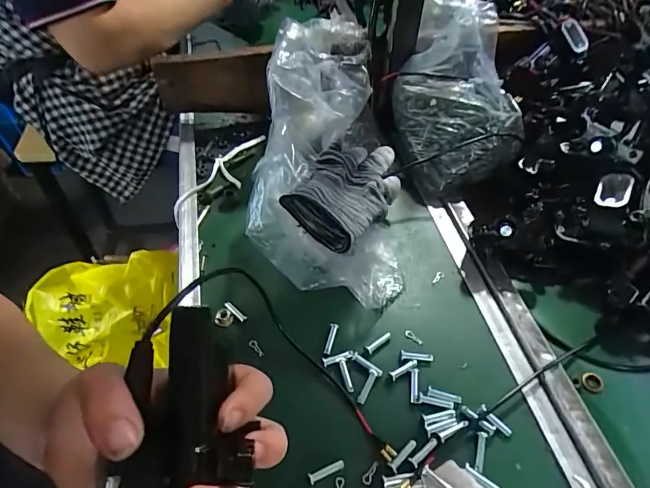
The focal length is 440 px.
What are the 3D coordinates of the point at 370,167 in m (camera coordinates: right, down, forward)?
(0.049, -0.082, 0.477)

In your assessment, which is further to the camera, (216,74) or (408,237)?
(216,74)

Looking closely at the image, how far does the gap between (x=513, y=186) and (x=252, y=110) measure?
0.34 meters

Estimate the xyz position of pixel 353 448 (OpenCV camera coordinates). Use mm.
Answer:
(21, 153, 330)

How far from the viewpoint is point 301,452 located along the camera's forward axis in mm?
331

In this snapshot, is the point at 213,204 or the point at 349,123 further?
the point at 349,123

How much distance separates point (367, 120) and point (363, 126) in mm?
23

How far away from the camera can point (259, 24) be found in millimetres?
849

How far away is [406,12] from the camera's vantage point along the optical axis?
54.7 cm

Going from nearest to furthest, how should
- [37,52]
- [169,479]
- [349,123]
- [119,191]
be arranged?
[169,479] < [349,123] < [37,52] < [119,191]

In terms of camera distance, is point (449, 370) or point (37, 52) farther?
point (37, 52)

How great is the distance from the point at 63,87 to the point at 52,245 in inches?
42.80

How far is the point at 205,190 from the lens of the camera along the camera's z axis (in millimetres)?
485

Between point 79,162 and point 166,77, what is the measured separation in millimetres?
389

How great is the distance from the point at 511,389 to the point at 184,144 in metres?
0.45

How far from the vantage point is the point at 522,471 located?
0.32m

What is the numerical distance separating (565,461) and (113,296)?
0.69 meters

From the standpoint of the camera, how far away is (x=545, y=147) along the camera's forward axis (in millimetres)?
496

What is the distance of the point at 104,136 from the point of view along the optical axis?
0.75 m

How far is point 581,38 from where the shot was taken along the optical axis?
21.09 inches

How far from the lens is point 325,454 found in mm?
329

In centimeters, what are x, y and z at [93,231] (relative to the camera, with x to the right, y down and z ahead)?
(-70.0, -3.8, 133.8)

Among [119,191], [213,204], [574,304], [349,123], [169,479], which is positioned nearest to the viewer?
[169,479]
